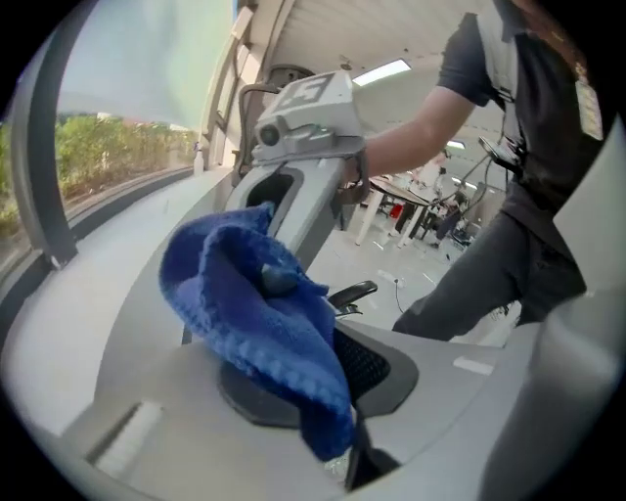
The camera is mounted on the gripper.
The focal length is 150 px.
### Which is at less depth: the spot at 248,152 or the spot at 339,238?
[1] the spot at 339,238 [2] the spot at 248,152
[2] the spot at 248,152

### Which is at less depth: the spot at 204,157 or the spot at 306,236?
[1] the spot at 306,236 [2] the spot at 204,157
[1] the spot at 306,236

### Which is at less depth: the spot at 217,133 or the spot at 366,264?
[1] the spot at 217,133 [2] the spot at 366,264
[2] the spot at 366,264

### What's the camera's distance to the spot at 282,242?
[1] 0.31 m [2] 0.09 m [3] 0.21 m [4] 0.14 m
[2] 0.09 m

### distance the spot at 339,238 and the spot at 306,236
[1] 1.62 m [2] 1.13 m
[1] 1.62 m

